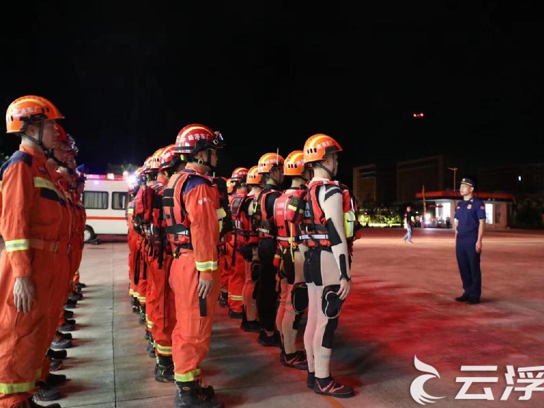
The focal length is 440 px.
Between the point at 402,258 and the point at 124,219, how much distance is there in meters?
13.6

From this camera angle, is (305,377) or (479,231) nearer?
(305,377)

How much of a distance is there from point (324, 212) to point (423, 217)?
5124 cm

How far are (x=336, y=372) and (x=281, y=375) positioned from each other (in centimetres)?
59

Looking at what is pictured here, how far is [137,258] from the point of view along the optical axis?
20.5ft

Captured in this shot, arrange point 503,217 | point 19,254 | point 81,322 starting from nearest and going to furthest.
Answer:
1. point 19,254
2. point 81,322
3. point 503,217

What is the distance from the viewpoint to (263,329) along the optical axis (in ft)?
18.7

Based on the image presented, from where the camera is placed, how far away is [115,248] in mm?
19740

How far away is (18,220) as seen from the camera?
3.13 meters

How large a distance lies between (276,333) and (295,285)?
1.24m

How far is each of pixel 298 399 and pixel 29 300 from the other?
2.33 m

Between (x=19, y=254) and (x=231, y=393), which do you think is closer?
(x=19, y=254)

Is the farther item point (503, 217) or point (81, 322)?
point (503, 217)

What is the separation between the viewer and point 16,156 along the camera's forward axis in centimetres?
332

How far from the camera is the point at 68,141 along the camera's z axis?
618cm

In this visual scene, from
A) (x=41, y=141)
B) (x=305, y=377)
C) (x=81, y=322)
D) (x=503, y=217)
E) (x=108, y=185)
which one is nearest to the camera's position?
(x=41, y=141)

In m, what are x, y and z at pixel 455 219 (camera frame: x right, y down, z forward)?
(3.52, 0.29, 8.40)

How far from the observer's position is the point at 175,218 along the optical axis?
3.96m

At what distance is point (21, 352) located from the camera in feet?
10.5

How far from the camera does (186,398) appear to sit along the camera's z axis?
364 cm

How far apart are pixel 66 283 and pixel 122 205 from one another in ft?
63.1

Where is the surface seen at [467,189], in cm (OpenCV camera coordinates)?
(373, -28, 834)

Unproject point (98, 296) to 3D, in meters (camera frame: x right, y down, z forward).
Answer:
(-3.43, 1.84, 8.89)
